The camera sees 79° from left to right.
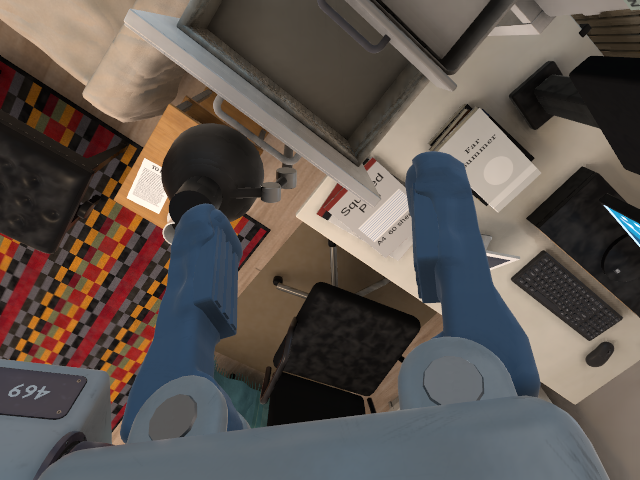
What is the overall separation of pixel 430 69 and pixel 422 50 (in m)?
0.022

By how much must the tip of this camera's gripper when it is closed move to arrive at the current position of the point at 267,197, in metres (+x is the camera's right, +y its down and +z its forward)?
(-0.071, -0.048, 0.405)

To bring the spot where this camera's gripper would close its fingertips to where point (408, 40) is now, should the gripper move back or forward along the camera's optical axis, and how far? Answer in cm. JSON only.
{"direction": "forward", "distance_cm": 26.7}

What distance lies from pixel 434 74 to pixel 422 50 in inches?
1.09

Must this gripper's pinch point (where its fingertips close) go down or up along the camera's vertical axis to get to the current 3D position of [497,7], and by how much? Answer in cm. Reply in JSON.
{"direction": "up", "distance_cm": 23.8}

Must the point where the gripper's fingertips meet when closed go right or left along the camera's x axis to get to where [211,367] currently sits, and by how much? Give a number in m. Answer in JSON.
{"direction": "left", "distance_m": 0.025}

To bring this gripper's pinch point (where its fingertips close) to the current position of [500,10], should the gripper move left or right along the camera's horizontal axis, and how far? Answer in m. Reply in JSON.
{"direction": "right", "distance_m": 0.188}

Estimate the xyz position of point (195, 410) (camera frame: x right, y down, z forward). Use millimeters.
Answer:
(-23, 31, 70)

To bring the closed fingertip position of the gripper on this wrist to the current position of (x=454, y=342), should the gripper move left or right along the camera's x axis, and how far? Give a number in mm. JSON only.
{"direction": "right", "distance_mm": 24}

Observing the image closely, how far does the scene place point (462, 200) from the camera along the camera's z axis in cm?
9.7

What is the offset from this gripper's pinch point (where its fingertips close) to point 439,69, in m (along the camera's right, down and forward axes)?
(0.126, -0.168, 0.281)

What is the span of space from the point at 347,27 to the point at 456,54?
131mm

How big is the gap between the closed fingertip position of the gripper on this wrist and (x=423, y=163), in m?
0.036

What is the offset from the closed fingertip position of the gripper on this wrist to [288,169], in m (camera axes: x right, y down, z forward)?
(-0.048, -0.099, 0.473)

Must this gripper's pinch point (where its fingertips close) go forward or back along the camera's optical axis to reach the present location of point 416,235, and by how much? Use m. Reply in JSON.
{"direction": "back", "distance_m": 0.032}

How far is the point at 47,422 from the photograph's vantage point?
0.362 m

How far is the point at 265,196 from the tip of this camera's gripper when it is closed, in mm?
415

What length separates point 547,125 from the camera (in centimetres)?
102.0

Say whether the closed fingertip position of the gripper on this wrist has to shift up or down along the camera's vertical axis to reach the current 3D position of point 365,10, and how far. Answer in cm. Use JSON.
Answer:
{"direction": "up", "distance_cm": 21.5}

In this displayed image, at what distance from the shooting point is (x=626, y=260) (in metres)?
1.129
